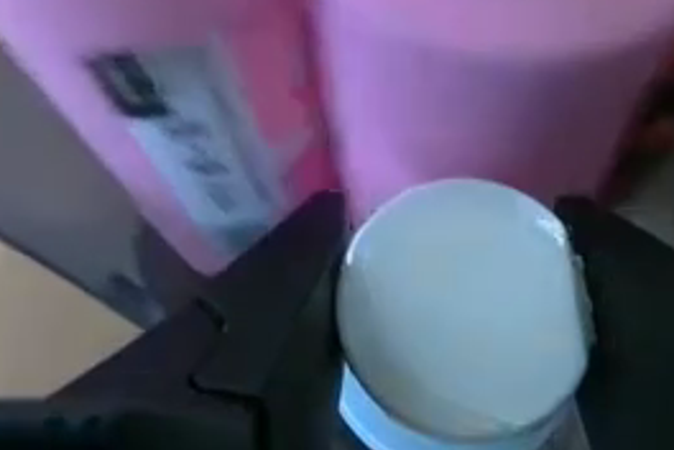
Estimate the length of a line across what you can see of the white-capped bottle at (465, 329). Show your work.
Actual size ≈ 2.4 cm
Edges: (338, 329), (588, 329)
Apparent size = 588 − 338 = 250 px
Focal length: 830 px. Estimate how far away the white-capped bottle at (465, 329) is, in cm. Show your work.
Distance = focal length × actual size / apparent size = 830 × 2.4 / 250 = 8.0 cm
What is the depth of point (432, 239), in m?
0.085
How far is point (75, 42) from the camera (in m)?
0.102
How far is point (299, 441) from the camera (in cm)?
7.4
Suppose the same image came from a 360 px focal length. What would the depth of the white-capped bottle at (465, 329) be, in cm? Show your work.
Distance = focal length × actual size / apparent size = 360 × 2.4 / 250 = 3.5 cm
